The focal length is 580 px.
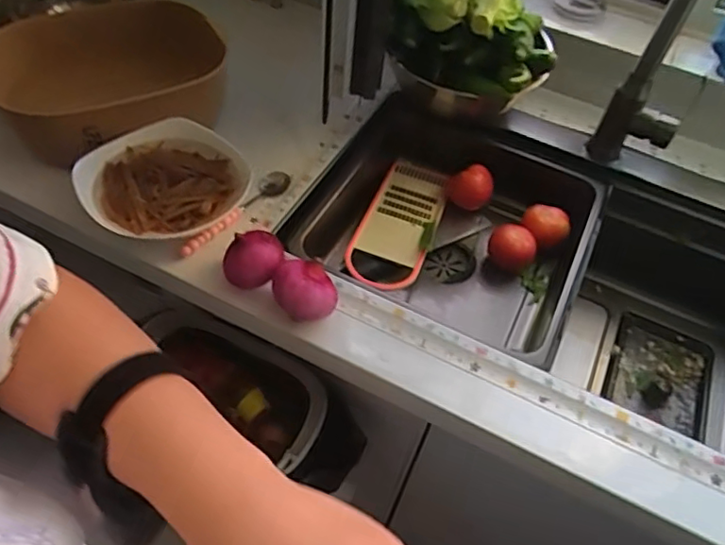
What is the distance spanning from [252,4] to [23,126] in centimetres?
58.6

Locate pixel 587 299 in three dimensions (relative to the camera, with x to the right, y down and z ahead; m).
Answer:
(0.379, 0.046, 0.983)

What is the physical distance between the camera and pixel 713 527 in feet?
1.825

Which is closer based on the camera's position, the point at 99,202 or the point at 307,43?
the point at 99,202

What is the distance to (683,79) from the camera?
0.928 m

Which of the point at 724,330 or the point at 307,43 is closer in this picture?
the point at 724,330

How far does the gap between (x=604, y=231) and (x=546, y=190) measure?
0.133m

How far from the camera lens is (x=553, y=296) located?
2.630 feet

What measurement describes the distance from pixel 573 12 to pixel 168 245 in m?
0.787

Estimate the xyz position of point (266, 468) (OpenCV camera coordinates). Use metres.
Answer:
(-0.050, 0.103, 0.306)

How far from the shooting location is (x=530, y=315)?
2.799ft

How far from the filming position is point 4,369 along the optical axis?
0.310 m

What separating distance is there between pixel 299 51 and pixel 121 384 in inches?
37.64

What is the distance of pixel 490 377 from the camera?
633mm

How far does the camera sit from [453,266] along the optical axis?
2.934 feet

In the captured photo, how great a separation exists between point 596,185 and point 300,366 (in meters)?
0.530

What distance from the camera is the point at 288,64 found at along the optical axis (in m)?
1.173

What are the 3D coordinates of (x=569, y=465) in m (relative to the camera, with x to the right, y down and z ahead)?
(0.204, 0.190, 0.576)

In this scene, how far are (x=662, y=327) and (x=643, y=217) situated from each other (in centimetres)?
18.9

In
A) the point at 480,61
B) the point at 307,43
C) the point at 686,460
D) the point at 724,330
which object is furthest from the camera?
the point at 307,43

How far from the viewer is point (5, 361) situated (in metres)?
0.308

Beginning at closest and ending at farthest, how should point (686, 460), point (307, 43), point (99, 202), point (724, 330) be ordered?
1. point (686, 460)
2. point (99, 202)
3. point (724, 330)
4. point (307, 43)

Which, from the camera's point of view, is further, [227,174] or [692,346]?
[692,346]
